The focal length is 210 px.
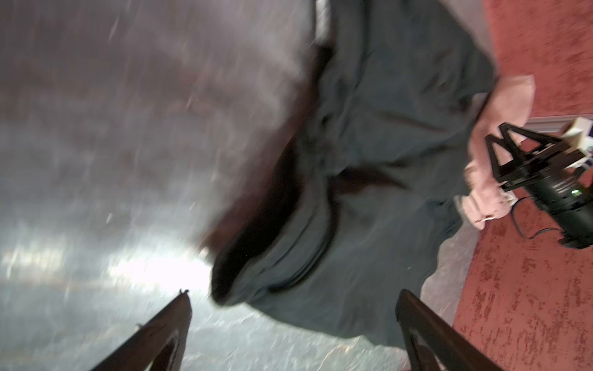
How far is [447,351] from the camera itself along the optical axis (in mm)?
65

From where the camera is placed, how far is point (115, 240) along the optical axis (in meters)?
0.137

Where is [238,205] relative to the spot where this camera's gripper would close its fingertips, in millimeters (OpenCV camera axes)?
(-48, -33, 88)

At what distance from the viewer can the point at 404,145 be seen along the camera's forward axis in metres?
0.257

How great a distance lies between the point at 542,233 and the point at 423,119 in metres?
0.668

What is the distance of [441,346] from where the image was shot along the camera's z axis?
0.068 m

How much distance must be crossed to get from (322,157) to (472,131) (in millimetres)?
467

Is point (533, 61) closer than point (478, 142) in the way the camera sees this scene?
No

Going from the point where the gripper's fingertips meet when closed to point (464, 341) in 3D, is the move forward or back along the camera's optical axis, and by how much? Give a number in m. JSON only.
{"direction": "back", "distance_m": 0.028}

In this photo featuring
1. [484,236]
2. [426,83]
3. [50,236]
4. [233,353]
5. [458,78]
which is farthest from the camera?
[484,236]

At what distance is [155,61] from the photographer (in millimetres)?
136

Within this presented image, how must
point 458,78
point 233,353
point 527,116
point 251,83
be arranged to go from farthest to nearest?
1. point 527,116
2. point 458,78
3. point 233,353
4. point 251,83

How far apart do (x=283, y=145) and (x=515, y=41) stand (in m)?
0.664

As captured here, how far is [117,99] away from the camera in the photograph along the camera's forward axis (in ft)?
0.420

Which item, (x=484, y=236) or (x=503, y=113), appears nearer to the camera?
(x=503, y=113)

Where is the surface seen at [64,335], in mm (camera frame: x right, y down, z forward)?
(-144, 88, 130)

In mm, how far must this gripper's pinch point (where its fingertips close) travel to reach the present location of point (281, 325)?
168

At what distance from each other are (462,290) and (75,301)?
85.3cm

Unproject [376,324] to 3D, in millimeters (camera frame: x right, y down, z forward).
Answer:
(126, 201, 319)

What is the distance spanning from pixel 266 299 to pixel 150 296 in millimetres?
89

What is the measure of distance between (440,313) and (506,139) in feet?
1.403

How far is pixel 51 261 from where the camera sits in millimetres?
122

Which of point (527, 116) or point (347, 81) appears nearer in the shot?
point (347, 81)

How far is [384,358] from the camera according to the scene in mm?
390

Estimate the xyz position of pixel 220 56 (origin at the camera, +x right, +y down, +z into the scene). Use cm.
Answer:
(-5.6, -9.0, 15.7)

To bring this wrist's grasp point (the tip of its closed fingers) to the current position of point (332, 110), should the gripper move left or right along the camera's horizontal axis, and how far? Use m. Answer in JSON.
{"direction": "right", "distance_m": 0.035}

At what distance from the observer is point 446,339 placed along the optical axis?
6.6cm
